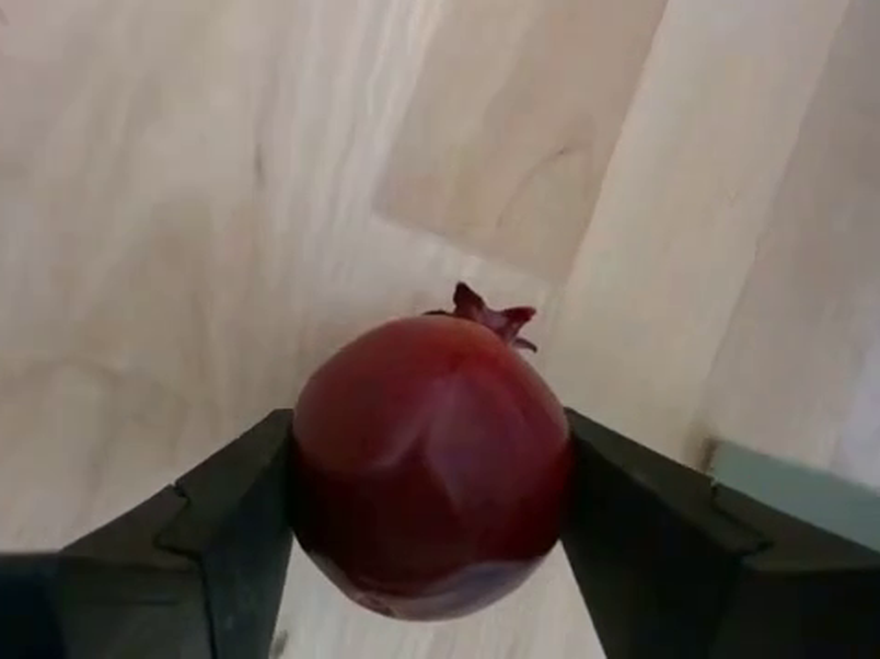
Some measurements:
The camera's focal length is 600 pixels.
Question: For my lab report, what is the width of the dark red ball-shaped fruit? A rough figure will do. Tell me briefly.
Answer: The true width of the dark red ball-shaped fruit is 4 cm.

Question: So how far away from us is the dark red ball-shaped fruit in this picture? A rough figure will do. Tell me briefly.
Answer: The distance between the lens and the dark red ball-shaped fruit is 8 cm.

